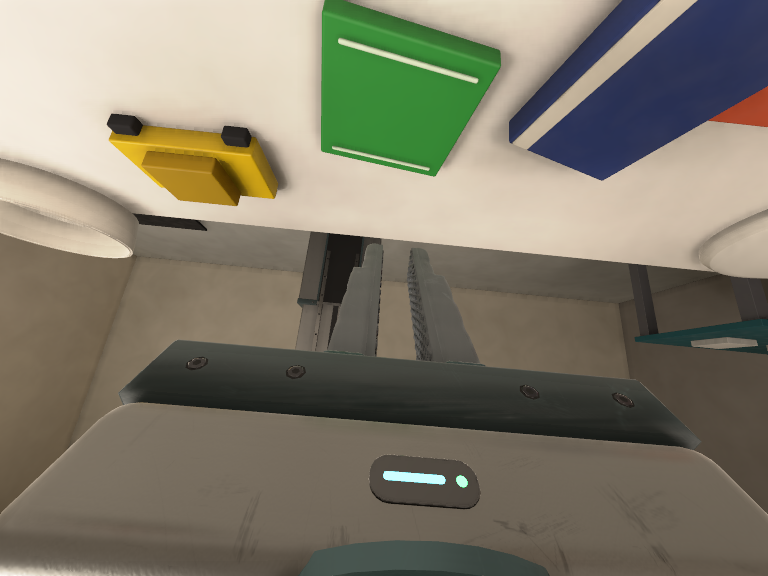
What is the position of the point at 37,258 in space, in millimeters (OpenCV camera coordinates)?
(-2969, -253, 2490)

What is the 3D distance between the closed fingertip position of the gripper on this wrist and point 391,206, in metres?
0.176

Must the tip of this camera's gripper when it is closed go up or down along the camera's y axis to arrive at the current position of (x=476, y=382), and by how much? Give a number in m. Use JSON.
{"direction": "down", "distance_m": 0.043}

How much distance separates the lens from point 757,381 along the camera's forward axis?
88.53 inches

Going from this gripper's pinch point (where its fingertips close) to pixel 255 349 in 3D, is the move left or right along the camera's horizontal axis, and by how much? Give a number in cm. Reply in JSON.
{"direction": "left", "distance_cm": 4.2}

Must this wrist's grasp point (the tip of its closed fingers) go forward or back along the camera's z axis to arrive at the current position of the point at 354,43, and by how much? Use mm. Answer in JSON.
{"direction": "back", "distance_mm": 36}

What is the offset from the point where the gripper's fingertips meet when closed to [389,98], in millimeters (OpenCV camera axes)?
(-4, -115, -2)

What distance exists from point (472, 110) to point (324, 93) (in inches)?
4.19

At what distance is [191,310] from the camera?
3.347 metres

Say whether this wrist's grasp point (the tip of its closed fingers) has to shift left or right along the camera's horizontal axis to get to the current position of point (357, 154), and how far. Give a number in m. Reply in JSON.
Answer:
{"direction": "left", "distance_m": 0.032}

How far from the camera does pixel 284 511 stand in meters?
0.044

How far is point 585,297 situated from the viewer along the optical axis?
138.29 inches

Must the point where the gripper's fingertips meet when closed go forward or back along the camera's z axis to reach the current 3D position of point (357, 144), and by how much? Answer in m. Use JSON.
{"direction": "forward", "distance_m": 0.042}

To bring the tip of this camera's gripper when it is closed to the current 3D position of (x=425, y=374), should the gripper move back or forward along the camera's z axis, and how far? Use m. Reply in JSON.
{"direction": "back", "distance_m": 0.132}

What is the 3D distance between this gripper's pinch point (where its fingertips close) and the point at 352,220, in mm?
217

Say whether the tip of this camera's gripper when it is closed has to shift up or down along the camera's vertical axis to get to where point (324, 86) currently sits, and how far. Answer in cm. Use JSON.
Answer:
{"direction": "up", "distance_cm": 12.1}

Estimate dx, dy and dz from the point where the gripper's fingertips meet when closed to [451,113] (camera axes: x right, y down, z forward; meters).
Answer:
(0.041, -0.109, 0.006)

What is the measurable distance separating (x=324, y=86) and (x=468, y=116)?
0.105 meters

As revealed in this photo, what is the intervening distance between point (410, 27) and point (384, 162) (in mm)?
105

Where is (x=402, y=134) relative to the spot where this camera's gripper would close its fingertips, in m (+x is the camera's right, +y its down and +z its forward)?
(0.007, -0.105, 0.028)
